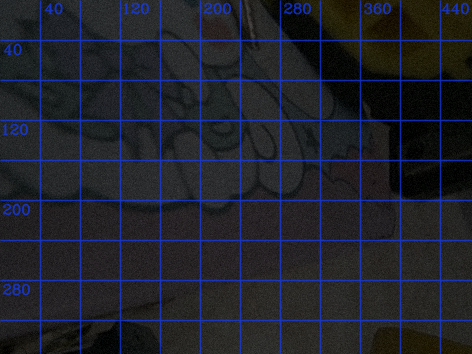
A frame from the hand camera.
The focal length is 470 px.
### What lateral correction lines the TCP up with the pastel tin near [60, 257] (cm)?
1.2 cm left

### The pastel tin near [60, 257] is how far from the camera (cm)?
4.1 cm

